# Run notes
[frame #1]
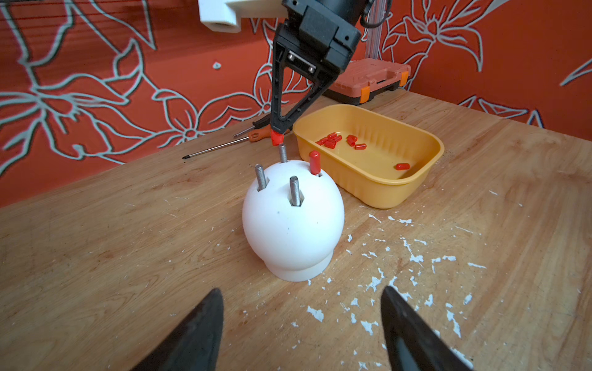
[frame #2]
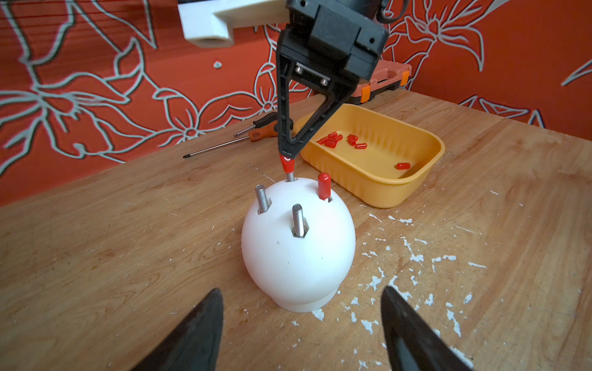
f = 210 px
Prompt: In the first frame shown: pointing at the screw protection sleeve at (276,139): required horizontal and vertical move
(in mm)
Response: 25 to the left, 21 up

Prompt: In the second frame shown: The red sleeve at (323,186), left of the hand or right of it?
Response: right

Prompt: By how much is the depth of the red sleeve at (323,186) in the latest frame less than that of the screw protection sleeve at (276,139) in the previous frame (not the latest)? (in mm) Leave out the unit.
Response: 41

